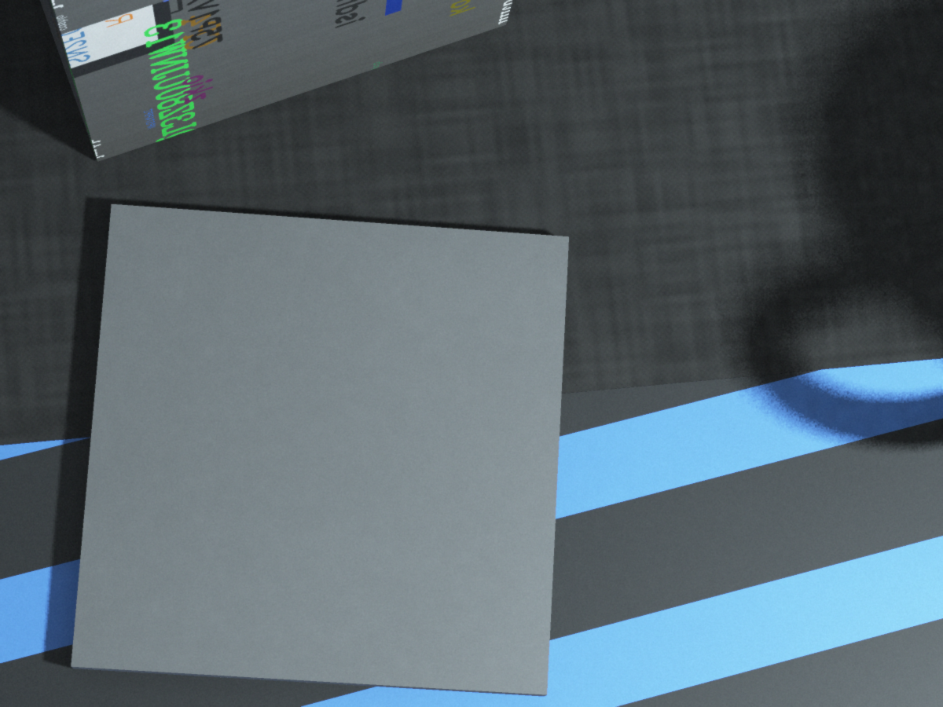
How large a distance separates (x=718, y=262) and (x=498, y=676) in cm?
10.3

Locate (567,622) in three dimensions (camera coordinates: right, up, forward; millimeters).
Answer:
(20, -57, 505)

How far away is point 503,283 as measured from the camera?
1.681 feet

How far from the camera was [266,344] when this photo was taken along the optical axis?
0.506 metres

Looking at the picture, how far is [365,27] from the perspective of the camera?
1.623 ft

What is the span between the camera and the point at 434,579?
49.9 centimetres

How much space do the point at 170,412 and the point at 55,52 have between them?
0.279 feet

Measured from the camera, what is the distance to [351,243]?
512mm

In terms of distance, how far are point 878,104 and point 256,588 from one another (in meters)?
0.174

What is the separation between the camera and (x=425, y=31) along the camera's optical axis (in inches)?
20.18

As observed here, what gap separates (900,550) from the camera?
514 mm

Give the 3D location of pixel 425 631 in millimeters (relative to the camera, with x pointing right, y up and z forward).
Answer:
(-10, -58, 496)

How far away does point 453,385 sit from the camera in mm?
507

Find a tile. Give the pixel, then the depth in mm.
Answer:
(324, 452), 502 mm

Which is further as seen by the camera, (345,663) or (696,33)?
(696,33)

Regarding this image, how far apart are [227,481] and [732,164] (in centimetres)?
13.1
